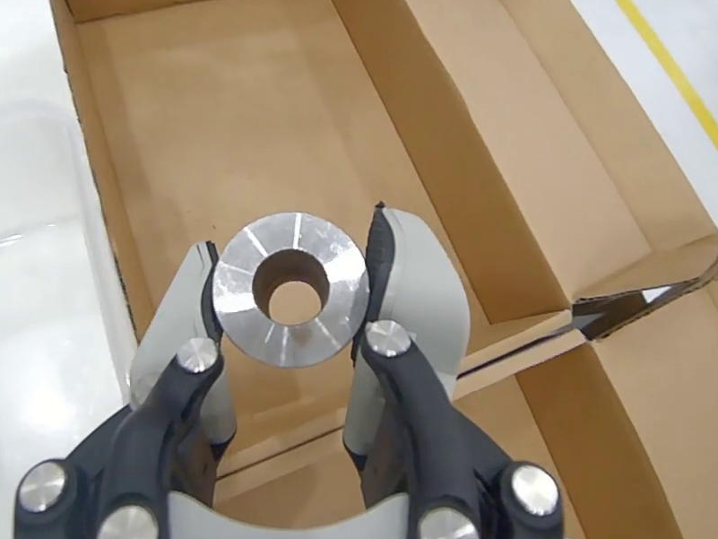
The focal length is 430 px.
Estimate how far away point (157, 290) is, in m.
0.252
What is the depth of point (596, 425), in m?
0.222
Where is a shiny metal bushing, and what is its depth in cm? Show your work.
Pixel: (277, 250)
Edges: (212, 290), (367, 290)
Span in pixels = 367 - 212 = 155 px
Real span ≈ 3.8 cm
Depth = focal length × real span / span in pixels = 430 × 3.8 / 155 = 10.5 cm
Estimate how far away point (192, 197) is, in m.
0.275
